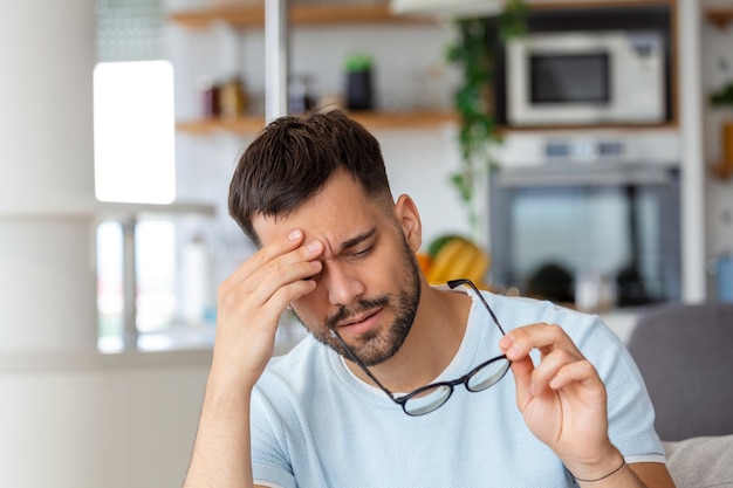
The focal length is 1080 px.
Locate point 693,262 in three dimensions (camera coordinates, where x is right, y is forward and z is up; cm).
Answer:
(137, 452, -8)

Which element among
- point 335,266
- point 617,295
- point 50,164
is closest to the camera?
point 335,266

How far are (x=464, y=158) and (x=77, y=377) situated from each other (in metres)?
2.84

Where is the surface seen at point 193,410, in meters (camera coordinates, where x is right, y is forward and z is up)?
(-0.36, 2.22, -0.34)

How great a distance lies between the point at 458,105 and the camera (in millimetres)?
4629

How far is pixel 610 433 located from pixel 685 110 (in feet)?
11.1

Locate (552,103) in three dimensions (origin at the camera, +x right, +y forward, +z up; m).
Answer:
(0.79, 4.60, 0.60)

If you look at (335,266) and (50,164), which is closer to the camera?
(335,266)

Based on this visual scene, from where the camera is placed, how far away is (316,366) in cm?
162

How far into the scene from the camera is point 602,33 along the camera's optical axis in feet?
15.0

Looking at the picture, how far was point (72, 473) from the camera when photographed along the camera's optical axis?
199cm

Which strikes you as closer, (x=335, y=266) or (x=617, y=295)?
(x=335, y=266)

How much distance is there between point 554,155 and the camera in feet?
15.1

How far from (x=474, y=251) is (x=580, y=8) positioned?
2.11 meters

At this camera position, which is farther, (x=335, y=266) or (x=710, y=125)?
(x=710, y=125)

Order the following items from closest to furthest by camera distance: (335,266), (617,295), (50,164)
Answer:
(335,266) < (50,164) < (617,295)

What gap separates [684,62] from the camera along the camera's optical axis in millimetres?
4559

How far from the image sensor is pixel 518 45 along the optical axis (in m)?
4.59

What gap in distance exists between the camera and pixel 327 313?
57.4 inches

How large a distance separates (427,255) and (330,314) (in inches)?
59.0

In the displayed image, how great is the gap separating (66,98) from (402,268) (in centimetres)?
87

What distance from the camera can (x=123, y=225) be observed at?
88.0 inches

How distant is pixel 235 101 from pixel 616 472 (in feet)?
12.6
